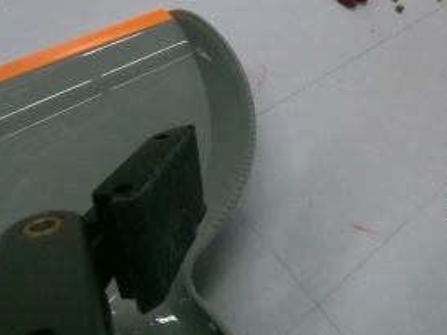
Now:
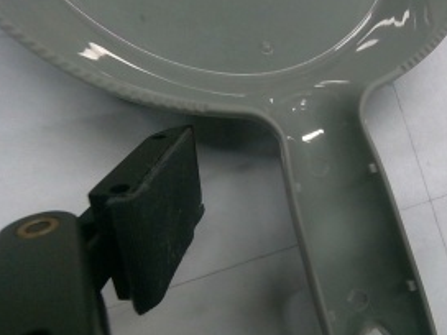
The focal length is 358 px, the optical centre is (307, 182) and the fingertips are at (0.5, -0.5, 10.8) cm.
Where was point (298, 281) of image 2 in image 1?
out of view
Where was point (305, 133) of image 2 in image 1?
[161, 317]
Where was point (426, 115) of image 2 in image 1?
[285, 232]
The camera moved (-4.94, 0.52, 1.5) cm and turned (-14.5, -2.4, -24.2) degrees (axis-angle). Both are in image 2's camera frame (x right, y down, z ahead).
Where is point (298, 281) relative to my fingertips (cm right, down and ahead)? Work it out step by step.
In image 1: out of view, so can't triangulate
Estimated depth ≈ 12.5 cm
Right of the camera = (x - centre x) * depth / focal length = (298 - 307) * 12.5 / 358 = -0.3 cm
Down from the camera = (y - centre y) * depth / focal length = (281 - 182) * 12.5 / 358 = 3.5 cm
From the fingertips = (right, down, depth) - fingertips = (-0.3, 3.5, 12.5) - (0.5, -0.5, 10.8) = (-0.8, 4.0, 1.7) cm
Is that point where the fingertips would close? no
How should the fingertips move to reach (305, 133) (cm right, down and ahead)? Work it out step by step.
In image 1: (161, 317)
Lens distortion: small
With the camera's turn undone = (161, 317) rotated by (14.5, 2.4, 24.2) degrees = (161, 159)
Parallax in x = 161 - 305 = -144 px
Pixels from centre = 161 - 307 = -146 px
Depth = (focal length * move right - pixels from centre * move ahead) / parallax = (358 * (-4.94) - (-146) * 1.5) / (-144) = (-1768.52 - (-219)) / (-144) = -1549.52 / (-144) = 10.8 cm
Right of the camera = (x - centre x) * depth / focal length = (305 - 307) * 10.8 / 358 = -0.1 cm
Down from the camera = (y - centre y) * depth / focal length = (133 - 182) * 10.8 / 358 = -1.5 cm
From the fingertips = (right, down, depth) - fingertips = (-0.1, -1.5, 10.8) - (0.5, -0.5, 10.8) = (-0.6, -1.0, 0.0) cm
Is that point where the fingertips would close? yes
